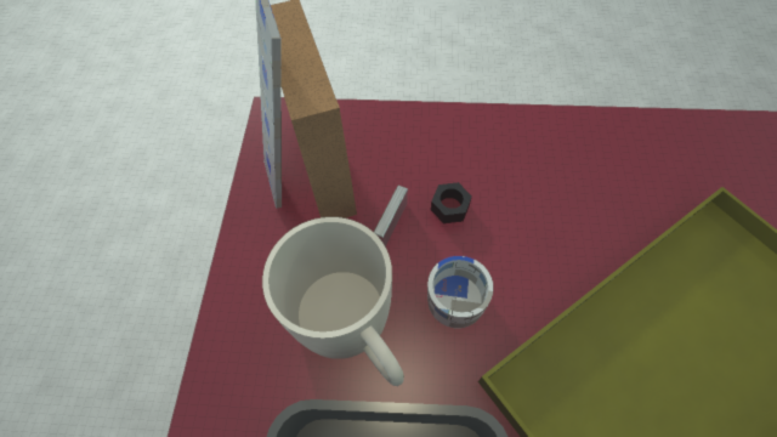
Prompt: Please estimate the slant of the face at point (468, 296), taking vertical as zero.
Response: ~90 degrees

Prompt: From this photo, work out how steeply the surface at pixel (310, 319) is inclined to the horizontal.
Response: ~0 degrees

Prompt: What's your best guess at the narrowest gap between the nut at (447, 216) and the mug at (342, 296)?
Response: ~81 mm

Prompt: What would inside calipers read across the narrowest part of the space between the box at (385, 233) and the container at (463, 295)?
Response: ~51 mm

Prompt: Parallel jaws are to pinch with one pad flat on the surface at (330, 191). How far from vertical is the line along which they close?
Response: ~90 degrees

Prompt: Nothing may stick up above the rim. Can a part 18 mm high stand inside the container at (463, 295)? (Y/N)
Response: Y

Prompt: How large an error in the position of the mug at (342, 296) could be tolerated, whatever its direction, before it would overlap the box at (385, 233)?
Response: ~24 mm

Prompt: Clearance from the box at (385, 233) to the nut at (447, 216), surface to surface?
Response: ~22 mm

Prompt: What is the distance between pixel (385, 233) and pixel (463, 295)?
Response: ~83 mm

